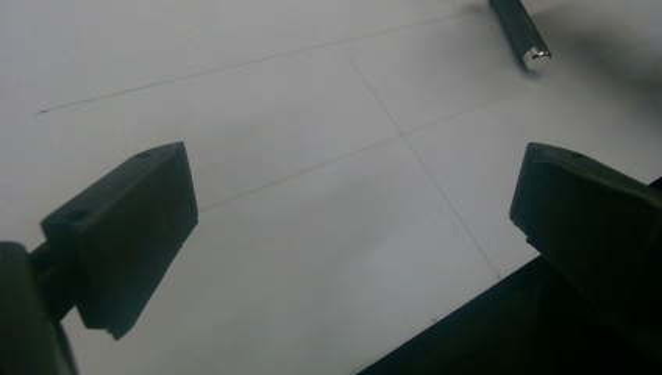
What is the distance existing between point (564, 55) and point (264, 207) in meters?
0.305

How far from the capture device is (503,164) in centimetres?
23.5

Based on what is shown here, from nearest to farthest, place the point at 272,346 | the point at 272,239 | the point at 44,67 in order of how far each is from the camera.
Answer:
the point at 272,346
the point at 272,239
the point at 44,67

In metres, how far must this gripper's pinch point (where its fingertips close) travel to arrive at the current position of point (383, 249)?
0.095

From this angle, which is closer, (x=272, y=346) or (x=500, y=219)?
(x=272, y=346)

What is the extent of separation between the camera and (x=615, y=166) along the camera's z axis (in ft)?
0.835

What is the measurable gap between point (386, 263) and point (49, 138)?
0.196 meters

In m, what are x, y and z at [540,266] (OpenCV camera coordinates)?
(0.127, 0.048, 0.204)

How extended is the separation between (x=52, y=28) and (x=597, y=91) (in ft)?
1.366

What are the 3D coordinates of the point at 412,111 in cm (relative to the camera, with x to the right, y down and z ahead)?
(5.9, -5.4, 24.2)

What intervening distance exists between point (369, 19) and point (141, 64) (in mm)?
177

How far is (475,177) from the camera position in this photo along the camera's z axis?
0.226m

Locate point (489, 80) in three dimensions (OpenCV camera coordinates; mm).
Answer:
(128, -87, 272)

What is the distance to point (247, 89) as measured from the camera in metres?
0.224

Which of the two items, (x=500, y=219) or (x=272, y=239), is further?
(x=500, y=219)

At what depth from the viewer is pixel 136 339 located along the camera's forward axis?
0.149 metres

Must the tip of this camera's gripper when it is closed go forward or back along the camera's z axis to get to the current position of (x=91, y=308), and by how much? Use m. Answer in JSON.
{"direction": "back", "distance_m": 0.048}

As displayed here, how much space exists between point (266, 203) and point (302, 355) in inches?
3.14

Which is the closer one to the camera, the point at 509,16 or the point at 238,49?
the point at 238,49

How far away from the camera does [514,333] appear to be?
0.182m

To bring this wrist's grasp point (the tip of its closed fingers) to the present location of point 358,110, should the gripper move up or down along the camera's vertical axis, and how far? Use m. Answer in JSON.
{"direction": "up", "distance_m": 0.049}

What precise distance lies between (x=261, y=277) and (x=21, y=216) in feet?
0.390

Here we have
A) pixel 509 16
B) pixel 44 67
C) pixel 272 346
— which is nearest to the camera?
pixel 272 346

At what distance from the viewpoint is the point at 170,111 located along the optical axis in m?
0.205

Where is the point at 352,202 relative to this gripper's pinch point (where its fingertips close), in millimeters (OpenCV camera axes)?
(8, 13, 93)

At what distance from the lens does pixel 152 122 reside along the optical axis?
19.9 cm

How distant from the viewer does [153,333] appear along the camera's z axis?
15.1cm
